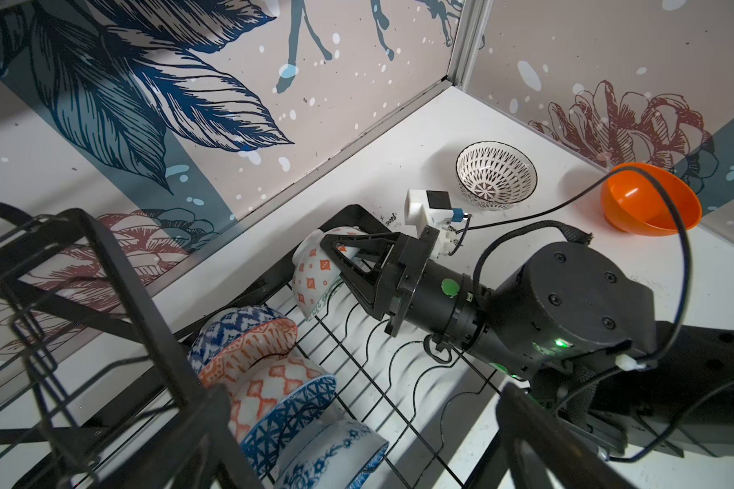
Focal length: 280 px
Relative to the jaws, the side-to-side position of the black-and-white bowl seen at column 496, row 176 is 0.228 metres to the right.
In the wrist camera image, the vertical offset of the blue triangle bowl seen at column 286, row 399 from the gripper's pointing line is 0.114 metres down.
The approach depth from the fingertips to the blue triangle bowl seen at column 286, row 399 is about 0.079 metres.
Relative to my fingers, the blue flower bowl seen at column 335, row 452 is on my left.
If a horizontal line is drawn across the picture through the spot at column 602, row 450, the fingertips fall above it.
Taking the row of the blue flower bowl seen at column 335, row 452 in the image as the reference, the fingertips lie above it.
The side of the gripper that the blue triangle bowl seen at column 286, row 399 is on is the left.
